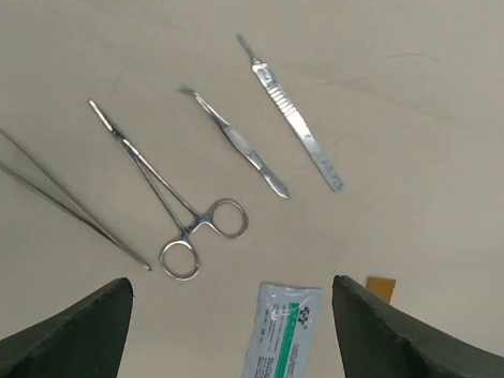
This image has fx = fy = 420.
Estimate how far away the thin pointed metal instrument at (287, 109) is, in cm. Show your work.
Real size ~ 12.6 cm
Edge pixels: (237, 34), (341, 190)
Size in pixels = sqrt((341 - 237)**2 + (190 - 34)**2) = 187 px
Distance from the camera = focal length * real size / size in pixels = 420 * 12.6 / 187 = 28.3 cm
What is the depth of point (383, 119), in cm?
29.8
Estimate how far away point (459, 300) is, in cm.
34.3
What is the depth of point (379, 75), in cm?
29.1
